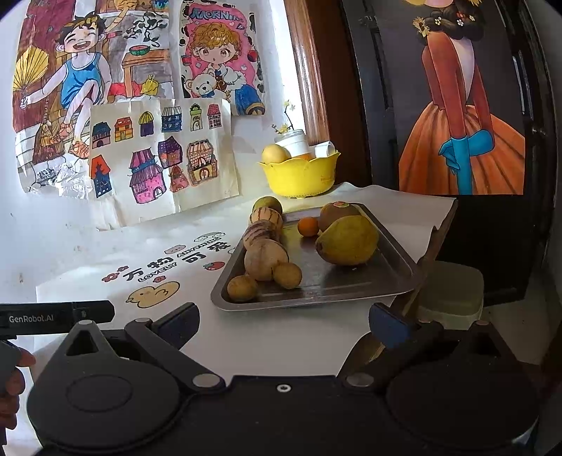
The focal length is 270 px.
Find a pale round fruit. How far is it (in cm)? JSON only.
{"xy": [275, 153], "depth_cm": 57.1}
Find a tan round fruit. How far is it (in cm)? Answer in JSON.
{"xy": [266, 259], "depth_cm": 27.2}
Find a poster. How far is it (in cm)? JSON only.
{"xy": [463, 104], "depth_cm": 68.1}
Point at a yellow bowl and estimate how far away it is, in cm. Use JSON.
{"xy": [302, 175], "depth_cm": 58.5}
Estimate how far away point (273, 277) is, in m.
0.267
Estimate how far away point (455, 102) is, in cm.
68.9
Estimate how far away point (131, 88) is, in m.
0.413
